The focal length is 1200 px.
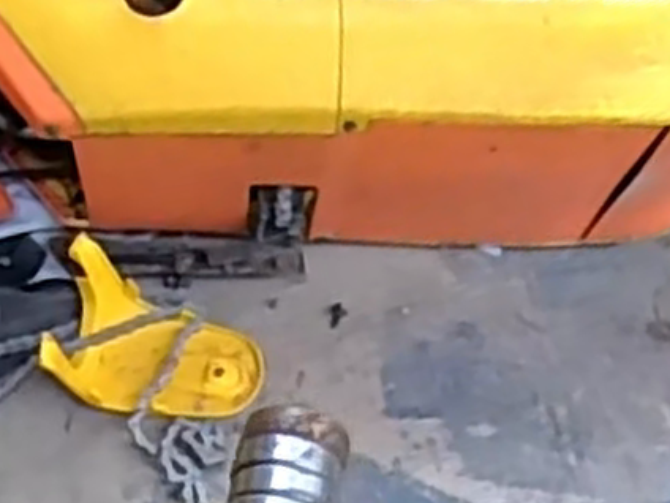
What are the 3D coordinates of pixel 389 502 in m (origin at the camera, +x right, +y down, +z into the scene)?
(0.040, 0.185, 0.896)

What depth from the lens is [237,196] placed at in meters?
0.925

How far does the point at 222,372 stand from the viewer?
3.078 ft

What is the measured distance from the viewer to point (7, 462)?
88.1cm

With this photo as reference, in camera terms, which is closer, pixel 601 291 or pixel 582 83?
pixel 582 83

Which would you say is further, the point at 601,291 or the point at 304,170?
the point at 601,291

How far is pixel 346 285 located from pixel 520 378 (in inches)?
6.46

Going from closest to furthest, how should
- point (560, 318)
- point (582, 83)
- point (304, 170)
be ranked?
point (582, 83) → point (304, 170) → point (560, 318)

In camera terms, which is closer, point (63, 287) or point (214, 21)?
point (214, 21)

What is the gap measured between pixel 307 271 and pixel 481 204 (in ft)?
0.553

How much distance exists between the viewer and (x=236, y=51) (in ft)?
2.649

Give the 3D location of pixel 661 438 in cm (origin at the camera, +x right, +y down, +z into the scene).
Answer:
(25.5, 14.6, 94.4)

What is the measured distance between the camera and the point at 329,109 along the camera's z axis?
31.77 inches

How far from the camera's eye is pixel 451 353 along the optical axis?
3.159 feet

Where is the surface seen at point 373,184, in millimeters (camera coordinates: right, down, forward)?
(29, -51, 903)

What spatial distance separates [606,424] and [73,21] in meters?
0.507

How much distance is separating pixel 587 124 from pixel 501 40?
81 millimetres

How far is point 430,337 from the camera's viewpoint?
97.0 cm

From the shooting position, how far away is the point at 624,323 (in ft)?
3.276

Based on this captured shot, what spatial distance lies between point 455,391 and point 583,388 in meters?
0.106

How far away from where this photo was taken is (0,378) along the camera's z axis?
3.025 feet

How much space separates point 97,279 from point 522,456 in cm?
35.6

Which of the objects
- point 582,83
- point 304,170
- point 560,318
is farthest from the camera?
point 560,318
